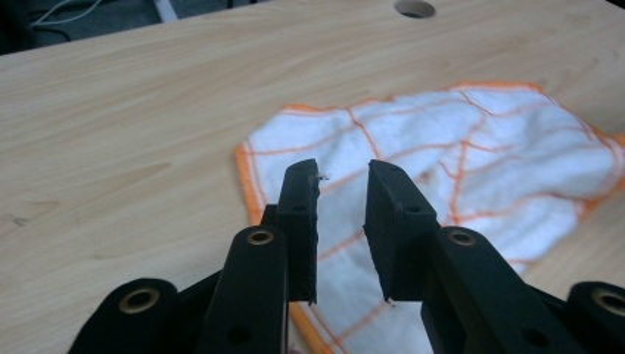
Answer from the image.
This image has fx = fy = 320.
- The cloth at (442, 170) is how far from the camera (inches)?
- 9.3in
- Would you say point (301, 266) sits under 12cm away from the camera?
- Yep
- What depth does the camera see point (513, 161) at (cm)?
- 24.3cm
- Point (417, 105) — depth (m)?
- 0.278m
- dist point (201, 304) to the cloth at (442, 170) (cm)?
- 21.0cm
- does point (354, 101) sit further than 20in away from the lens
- Nope
